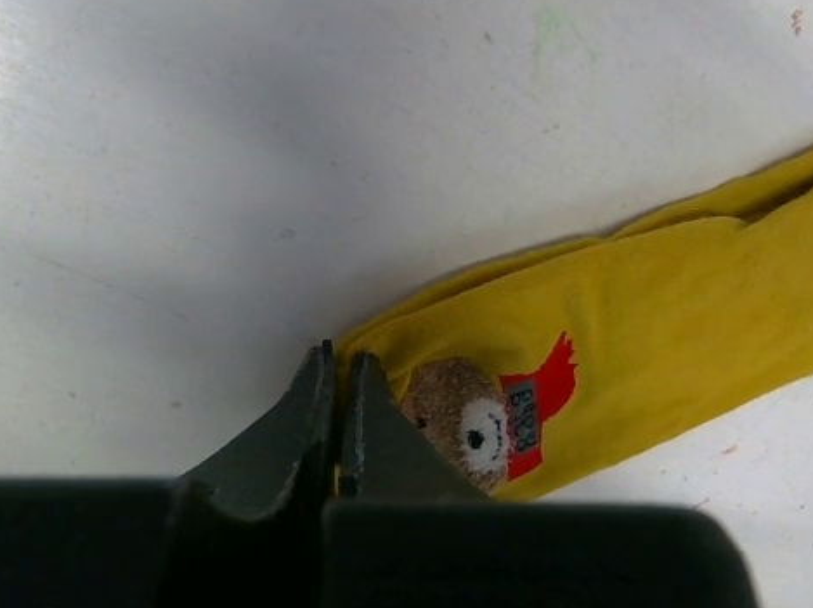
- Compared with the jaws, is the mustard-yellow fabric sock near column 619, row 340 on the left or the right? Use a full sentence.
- For alignment with the mustard-yellow fabric sock near column 619, row 340, the direction of travel is right.
